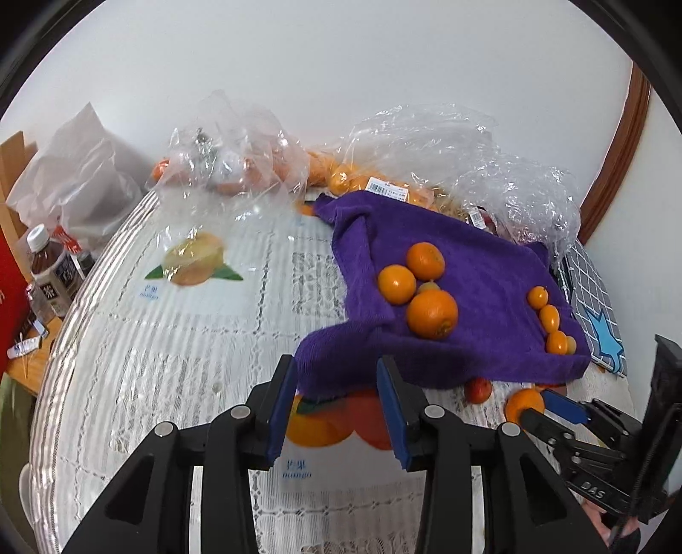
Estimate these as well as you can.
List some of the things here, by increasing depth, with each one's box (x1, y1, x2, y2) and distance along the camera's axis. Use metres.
1. small red fruit: [465, 377, 493, 404]; 0.175 m
2. purple towel: [295, 191, 590, 398]; 0.239 m
3. clear plastic bag: [145, 92, 309, 287]; 0.241 m
4. clear plastic bag: [450, 154, 580, 263]; 0.345 m
5. clear plastic bag: [309, 104, 498, 209]; 0.352 m

